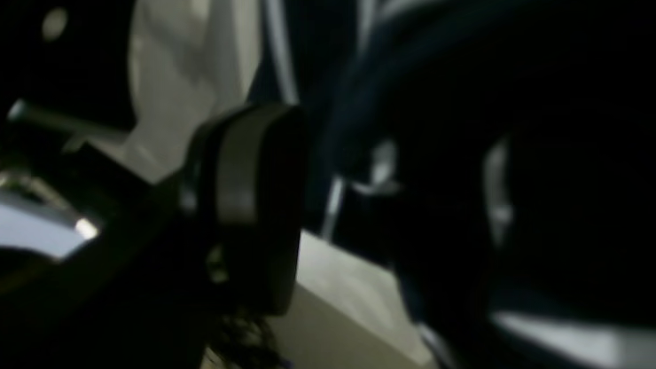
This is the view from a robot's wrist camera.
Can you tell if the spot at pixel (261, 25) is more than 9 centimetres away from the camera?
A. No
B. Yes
B. Yes
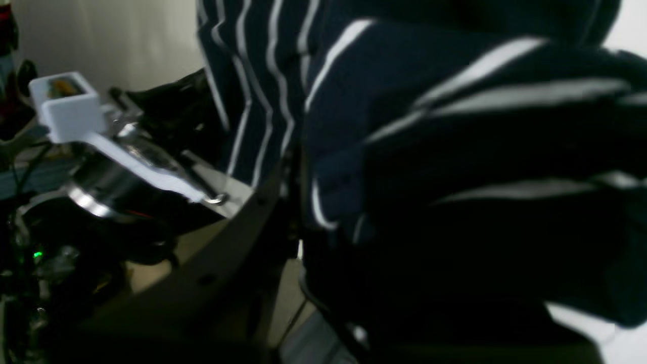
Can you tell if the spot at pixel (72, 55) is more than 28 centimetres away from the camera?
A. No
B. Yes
B. Yes
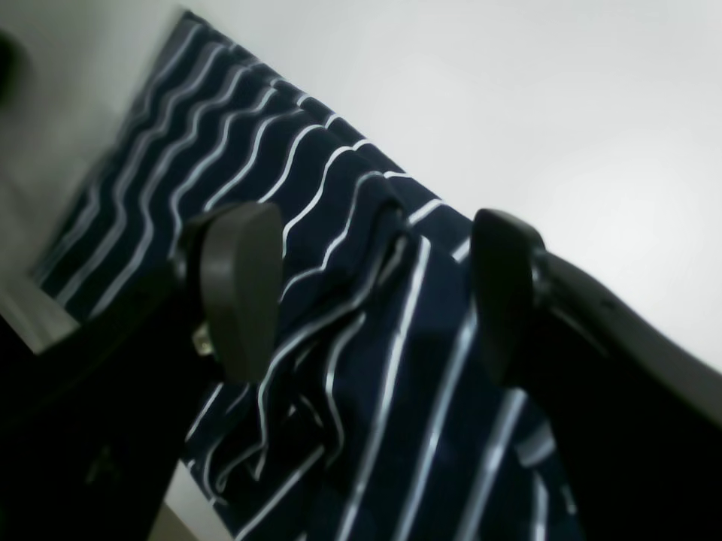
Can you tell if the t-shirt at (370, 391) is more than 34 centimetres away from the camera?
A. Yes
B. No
B. No
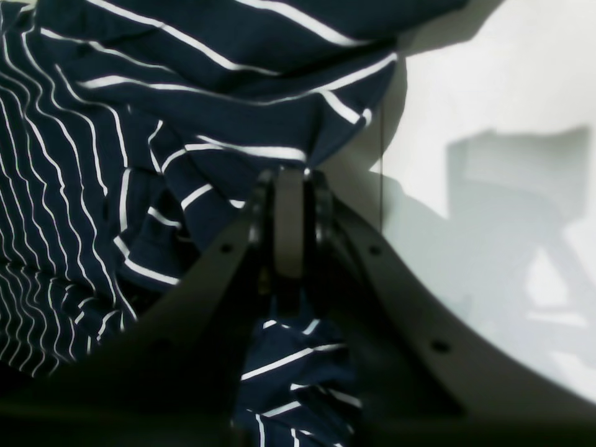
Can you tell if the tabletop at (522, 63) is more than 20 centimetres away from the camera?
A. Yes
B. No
B. No
